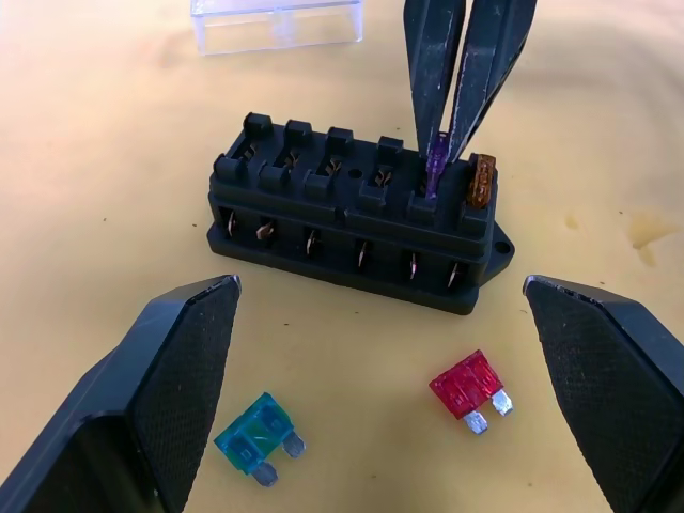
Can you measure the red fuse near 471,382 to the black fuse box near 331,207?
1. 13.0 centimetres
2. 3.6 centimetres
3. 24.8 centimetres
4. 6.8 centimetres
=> 4
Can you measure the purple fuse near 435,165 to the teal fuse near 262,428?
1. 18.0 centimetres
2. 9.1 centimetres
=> 2
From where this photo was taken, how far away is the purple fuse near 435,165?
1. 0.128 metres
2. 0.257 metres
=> 1
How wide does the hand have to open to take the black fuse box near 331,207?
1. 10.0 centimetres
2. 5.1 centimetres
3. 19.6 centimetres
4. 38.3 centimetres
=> 2
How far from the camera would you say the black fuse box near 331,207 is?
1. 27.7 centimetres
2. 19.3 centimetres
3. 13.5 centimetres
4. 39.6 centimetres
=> 3
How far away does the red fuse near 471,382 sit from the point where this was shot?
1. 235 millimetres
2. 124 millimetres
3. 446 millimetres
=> 2
